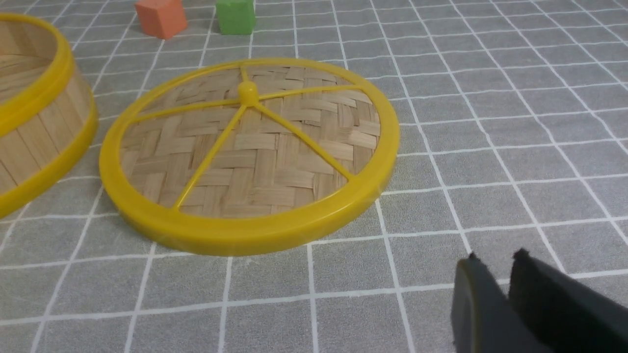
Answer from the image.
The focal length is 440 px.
<question>How far from the camera would you say pixel x=329, y=228 is?</question>
<answer>27.8 centimetres</answer>
<question>Is it the case that pixel x=172, y=59 is closer to the camera than pixel x=288, y=228? Reply YES or NO.</question>
<answer>NO</answer>
<question>What distance separates pixel x=288, y=228 from pixel x=606, y=41?</question>
<answer>40.5 centimetres</answer>
<question>please estimate depth for pixel x=280, y=81</question>
<answer>36.2 centimetres</answer>
<question>Report the point-to-point distance between pixel x=341, y=159 and pixel x=443, y=283.</question>
<answer>10.4 centimetres</answer>
